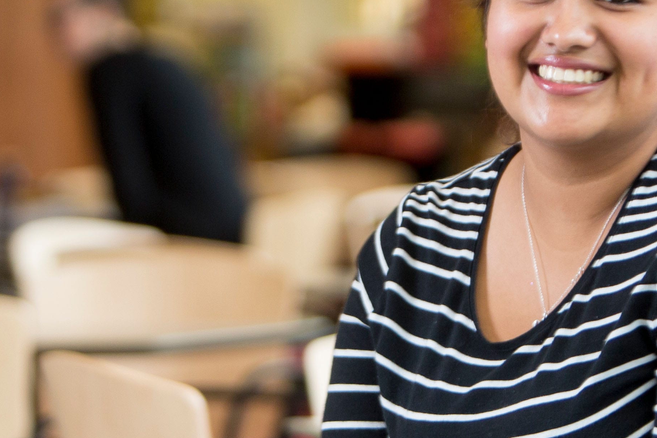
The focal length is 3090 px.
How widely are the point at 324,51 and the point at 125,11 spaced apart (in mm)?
15145

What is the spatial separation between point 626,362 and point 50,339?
10.3ft

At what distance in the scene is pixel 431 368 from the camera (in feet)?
8.99

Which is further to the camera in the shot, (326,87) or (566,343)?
(326,87)

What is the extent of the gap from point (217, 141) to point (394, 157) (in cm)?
1058

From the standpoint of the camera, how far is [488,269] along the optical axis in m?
2.83

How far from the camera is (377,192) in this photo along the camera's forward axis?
877 cm

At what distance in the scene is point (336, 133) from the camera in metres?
20.1

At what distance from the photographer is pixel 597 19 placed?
2.64 m

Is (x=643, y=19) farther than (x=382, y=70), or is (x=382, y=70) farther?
(x=382, y=70)

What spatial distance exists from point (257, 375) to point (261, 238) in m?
3.72

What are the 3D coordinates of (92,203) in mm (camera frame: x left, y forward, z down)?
(801, 10513, -52)

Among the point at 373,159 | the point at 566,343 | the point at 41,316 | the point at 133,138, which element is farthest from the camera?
the point at 373,159

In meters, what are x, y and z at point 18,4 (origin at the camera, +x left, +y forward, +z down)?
(1.24, 12.39, -0.86)

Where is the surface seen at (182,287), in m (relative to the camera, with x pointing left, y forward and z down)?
(0.31, 6.54, 0.14)

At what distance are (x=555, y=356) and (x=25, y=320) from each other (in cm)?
269

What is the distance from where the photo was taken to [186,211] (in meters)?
8.75

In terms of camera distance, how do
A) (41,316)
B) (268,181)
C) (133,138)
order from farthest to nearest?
(268,181) > (133,138) > (41,316)

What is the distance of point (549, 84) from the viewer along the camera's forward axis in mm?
2696

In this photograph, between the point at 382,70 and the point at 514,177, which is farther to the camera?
the point at 382,70

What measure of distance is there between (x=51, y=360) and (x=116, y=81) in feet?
16.5

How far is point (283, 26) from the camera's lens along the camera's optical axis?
2616 centimetres

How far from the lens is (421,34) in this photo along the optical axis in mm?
23952
